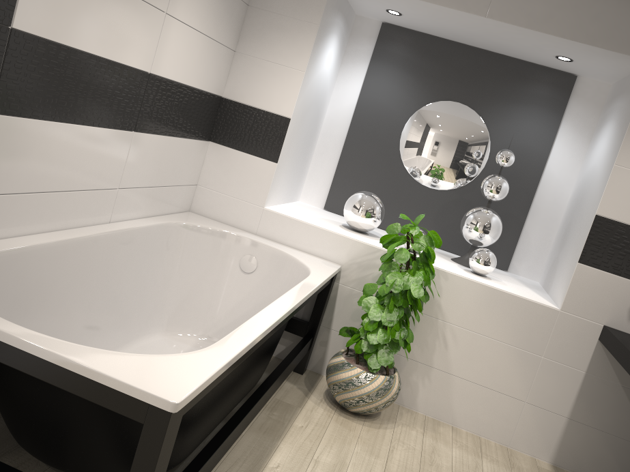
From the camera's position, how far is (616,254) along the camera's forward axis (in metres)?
3.24

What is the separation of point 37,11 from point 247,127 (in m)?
1.72

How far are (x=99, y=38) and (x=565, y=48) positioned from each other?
98.2 inches

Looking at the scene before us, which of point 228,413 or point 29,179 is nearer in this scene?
point 29,179

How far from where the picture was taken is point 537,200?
4.10 meters

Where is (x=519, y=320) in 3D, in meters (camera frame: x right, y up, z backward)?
(1.14, -0.47, -3.38)

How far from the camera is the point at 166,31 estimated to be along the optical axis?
278cm

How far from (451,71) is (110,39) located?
2.47 m

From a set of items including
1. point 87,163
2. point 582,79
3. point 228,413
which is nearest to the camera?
point 87,163

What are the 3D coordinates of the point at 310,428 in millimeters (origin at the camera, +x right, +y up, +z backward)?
(-23, -936, -2994)

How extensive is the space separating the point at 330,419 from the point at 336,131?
2.08m

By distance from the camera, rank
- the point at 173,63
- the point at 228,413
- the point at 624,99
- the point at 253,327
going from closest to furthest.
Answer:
the point at 253,327, the point at 228,413, the point at 173,63, the point at 624,99

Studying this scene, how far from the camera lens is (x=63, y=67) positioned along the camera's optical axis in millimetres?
2198

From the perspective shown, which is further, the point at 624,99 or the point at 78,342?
the point at 624,99

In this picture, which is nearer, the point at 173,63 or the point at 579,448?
the point at 173,63

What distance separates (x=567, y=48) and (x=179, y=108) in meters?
2.18

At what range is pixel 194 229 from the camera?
3447 millimetres

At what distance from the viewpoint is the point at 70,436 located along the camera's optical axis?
73.3 inches

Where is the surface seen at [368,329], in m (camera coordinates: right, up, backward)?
(0.28, -0.49, -3.18)

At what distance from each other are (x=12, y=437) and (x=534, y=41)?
3228mm

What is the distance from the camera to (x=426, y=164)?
164 inches

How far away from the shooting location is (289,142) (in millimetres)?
3703

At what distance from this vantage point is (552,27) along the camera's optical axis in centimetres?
319
